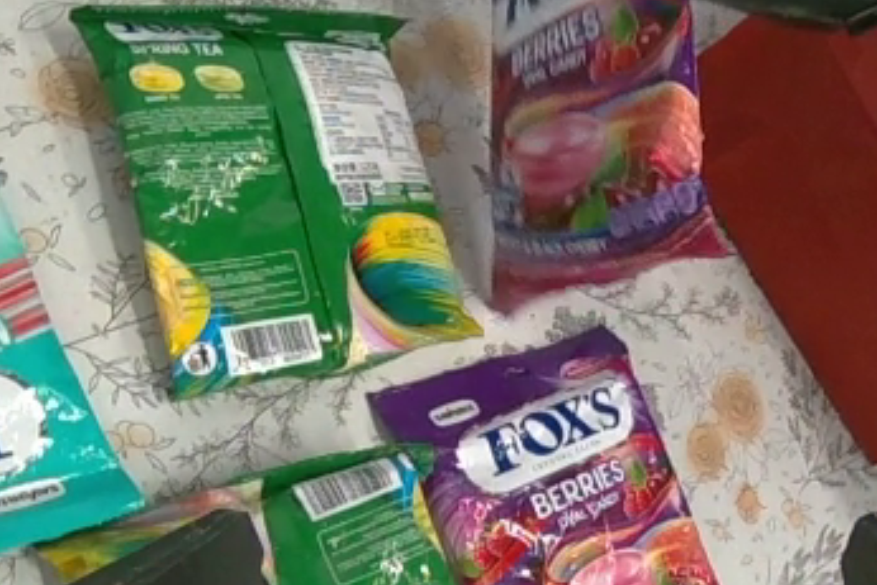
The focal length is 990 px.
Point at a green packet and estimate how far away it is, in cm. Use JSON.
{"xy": [297, 257], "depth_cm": 37.5}
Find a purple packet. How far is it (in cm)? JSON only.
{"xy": [596, 105], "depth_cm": 37.9}
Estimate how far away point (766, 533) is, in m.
0.535
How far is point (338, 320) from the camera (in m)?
0.379
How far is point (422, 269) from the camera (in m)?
0.411
